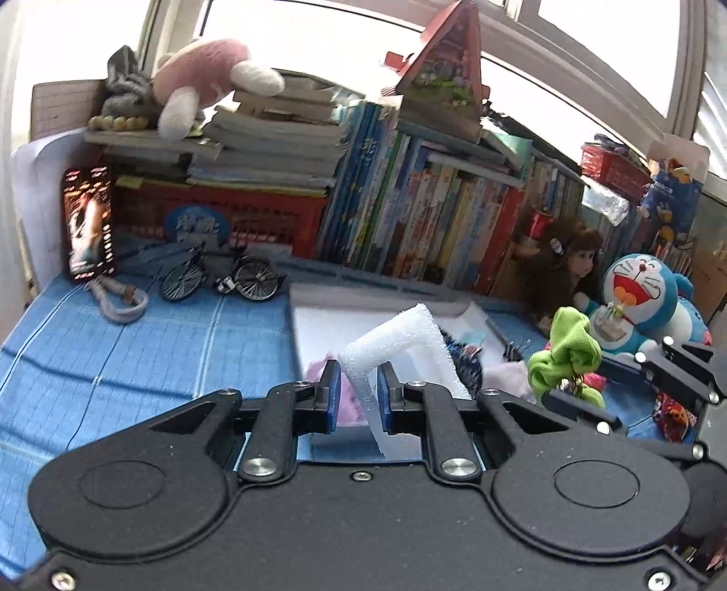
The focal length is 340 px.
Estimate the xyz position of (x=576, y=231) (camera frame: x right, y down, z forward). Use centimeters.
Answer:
(40.1, -10.4, 53.8)

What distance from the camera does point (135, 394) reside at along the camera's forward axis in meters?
0.257

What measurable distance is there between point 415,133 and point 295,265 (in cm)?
28.5

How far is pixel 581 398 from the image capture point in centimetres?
17.5

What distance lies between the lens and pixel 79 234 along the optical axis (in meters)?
0.345

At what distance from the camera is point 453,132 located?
525 mm

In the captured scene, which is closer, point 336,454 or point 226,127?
point 336,454

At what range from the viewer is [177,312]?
1.223ft

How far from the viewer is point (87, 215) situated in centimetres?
34.8

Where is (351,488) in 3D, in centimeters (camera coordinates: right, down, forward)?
(-0.2, 3.7, 5.5)

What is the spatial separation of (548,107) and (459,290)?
1.741ft

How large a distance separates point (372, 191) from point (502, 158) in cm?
25.1

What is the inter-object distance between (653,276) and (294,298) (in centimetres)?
60.8

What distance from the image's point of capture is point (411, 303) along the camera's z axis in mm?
511

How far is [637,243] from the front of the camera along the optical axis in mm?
698

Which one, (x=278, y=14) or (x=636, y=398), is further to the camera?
(x=278, y=14)

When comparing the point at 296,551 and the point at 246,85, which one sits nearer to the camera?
the point at 296,551

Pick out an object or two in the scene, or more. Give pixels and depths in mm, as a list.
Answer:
- white foam block (400, 345): 143 mm
- shallow white box (309, 291): 454 mm
- blue quilted cloth (113, 363): 274 mm
